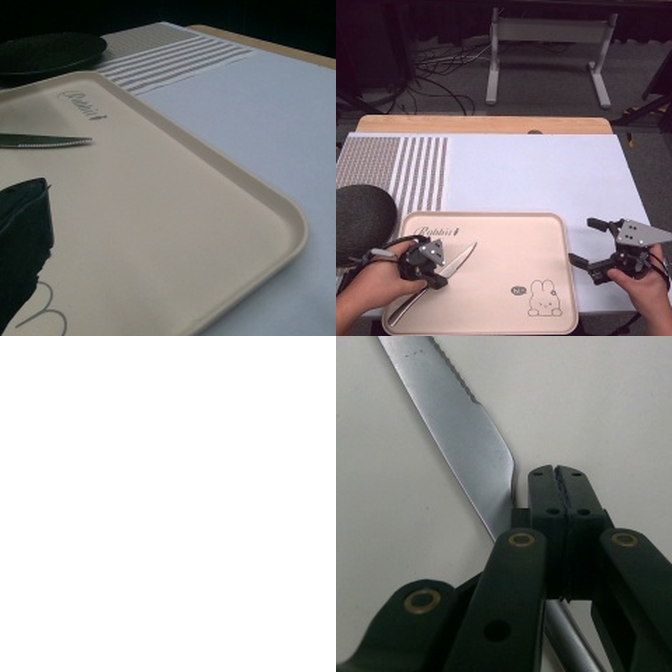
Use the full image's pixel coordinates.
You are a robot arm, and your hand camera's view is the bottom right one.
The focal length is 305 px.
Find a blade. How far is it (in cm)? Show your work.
Pixel: (461, 425)
Opposite edges: (433, 440), (485, 410)
Size in pixels = √((485 - 433)² + (440 - 410)²) = 60 px
True size ≈ 2.1 cm
Depth = focal length × true size / size in pixels = 305 × 2.1 / 60 = 10.7 cm
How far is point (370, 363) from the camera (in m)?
0.104
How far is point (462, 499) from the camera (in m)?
0.105
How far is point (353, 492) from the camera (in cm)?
9.9
